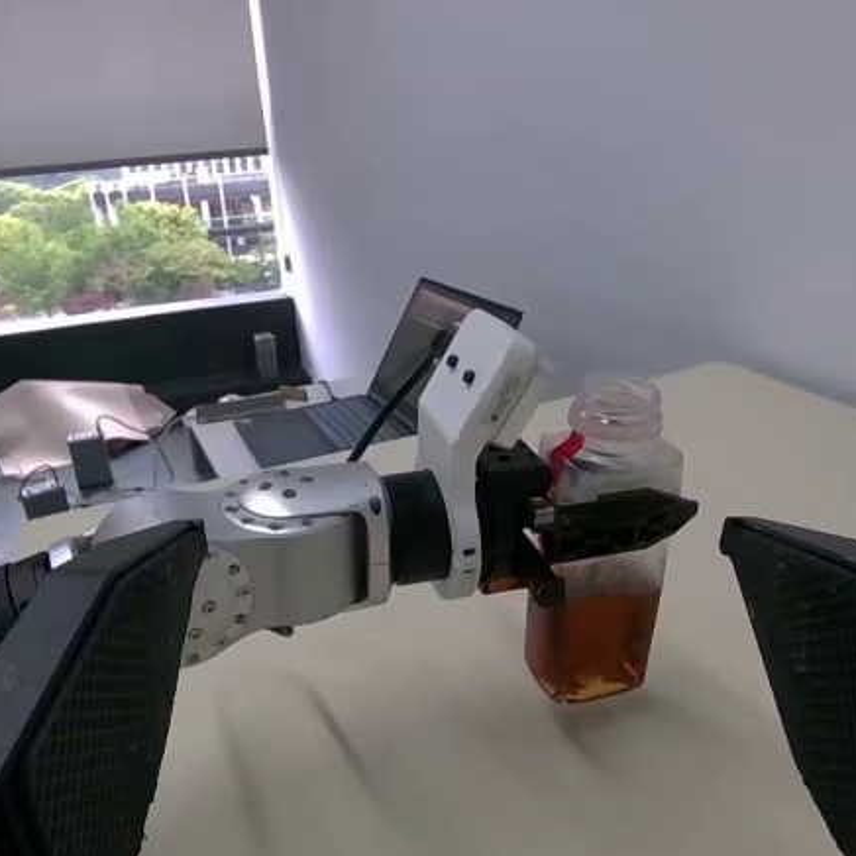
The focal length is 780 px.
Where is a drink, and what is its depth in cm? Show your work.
Pixel: (586, 648)
Endpoints: (525, 653), (650, 643)
Span in the image = sqrt((650 - 525)^2 + (653 - 643)^2) = 125 px
True span ≈ 5.7 cm
Distance from the camera = focal length * true span / span in the image = 780 * 5.7 / 125 = 35.6 cm
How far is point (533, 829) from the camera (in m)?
0.326
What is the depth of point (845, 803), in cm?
7.7
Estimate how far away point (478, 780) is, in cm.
35.1
